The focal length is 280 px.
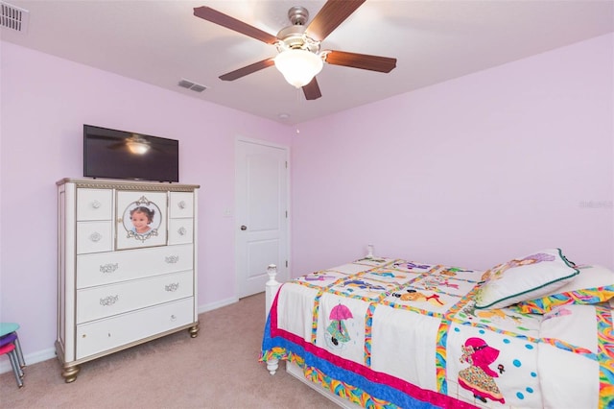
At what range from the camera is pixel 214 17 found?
136cm

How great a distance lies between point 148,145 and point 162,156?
163 mm

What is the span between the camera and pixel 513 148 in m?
2.52

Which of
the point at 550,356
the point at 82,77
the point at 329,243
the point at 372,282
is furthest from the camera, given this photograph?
the point at 329,243

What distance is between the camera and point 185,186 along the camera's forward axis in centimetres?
267

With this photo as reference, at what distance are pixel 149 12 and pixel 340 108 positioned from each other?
7.47 ft

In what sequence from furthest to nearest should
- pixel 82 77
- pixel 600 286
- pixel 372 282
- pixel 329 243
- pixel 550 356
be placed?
pixel 329 243, pixel 82 77, pixel 372 282, pixel 600 286, pixel 550 356

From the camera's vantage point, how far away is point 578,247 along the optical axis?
7.43ft

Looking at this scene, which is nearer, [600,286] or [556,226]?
[600,286]

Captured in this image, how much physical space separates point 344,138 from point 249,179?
1.39 metres

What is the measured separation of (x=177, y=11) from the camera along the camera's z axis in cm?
184

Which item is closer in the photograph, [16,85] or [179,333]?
[16,85]

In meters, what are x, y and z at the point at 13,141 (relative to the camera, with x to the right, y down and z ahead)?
(-2.29, -0.49, 2.23)

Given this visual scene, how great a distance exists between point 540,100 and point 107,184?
3.60 metres

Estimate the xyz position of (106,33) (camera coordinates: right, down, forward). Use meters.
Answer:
(-1.46, -1.24, 2.07)

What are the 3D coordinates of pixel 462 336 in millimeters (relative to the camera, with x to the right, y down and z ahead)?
(724, 613, 1323)

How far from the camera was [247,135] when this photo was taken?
385cm

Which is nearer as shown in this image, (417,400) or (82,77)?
(417,400)

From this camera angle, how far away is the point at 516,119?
2.50 metres

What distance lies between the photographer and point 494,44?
7.33 ft

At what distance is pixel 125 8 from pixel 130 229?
158 cm

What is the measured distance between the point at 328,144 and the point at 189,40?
7.09 feet

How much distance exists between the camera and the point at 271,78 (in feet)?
9.14
